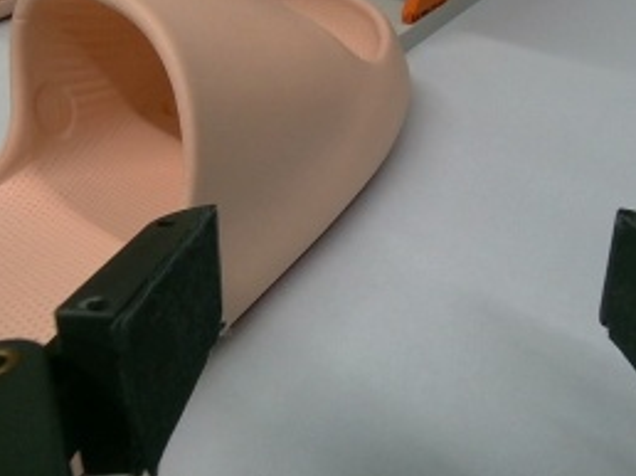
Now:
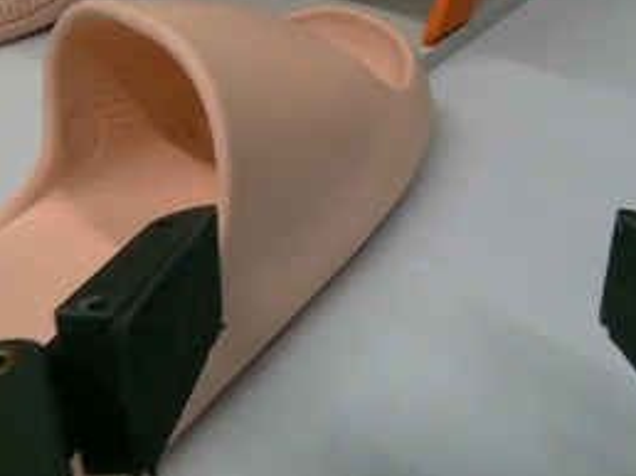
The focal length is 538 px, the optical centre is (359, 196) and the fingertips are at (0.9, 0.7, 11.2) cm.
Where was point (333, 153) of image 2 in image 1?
[304, 127]
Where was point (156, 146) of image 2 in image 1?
[129, 124]
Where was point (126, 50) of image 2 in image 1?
[95, 25]
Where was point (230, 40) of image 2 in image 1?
[201, 14]
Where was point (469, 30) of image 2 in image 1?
[449, 8]
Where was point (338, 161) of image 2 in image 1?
[310, 135]
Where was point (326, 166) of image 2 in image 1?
[297, 141]
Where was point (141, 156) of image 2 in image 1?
[114, 133]
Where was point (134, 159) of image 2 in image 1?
[106, 136]
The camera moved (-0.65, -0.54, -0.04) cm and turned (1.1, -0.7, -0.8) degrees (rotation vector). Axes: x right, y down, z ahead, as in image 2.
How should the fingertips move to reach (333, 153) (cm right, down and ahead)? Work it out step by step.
In image 1: (304, 127)
Lens distortion: small
With the camera's turn undone = (304, 127) rotated by (-1.1, 0.7, 0.8) degrees = (312, 137)
Disparity in x = 312 - 333 = -21 px
Pixels from centre = 312 - 359 = -47 px
Depth = (focal length * move right - pixels from centre * move ahead) / disparity = (538 * (-0.65) - (-47) * (-0.04)) / (-21) = (-349.7 - 1.88) / (-21) = -351.58 / (-21) = 16.7 cm
Right of the camera = (x - centre x) * depth / focal length = (333 - 359) * 16.7 / 538 = -0.8 cm
Down from the camera = (y - centre y) * depth / focal length = (153 - 196) * 16.7 / 538 = -1.3 cm
Offset = (right, down, depth) - fingertips = (-0.8, -1.3, 16.7) - (0.9, 0.7, 11.2) = (-1.7, -2.0, 5.5) cm
Would the fingertips close on that exact spot? no
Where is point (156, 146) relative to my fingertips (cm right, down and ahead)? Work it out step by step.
In image 1: (129, 124)
Lens distortion: small
With the camera's turn undone = (129, 124) rotated by (-1.1, 0.7, 0.8) degrees = (138, 132)
Disparity in x = 138 - 156 = -18 px
Pixels from centre = 138 - 359 = -221 px
Depth = (focal length * move right - pixels from centre * move ahead) / disparity = (538 * (-0.65) - (-221) * (-0.04)) / (-18) = (-349.7 - 8.84) / (-18) = -358.54 / (-18) = 19.9 cm
Right of the camera = (x - centre x) * depth / focal length = (156 - 359) * 19.9 / 538 = -7.5 cm
Down from the camera = (y - centre y) * depth / focal length = (146 - 196) * 19.9 / 538 = -1.8 cm
Offset = (right, down, depth) - fingertips = (-7.5, -1.8, 19.9) - (0.9, 0.7, 11.2) = (-8.4, -2.5, 8.7) cm
Would the fingertips close on that exact spot? no
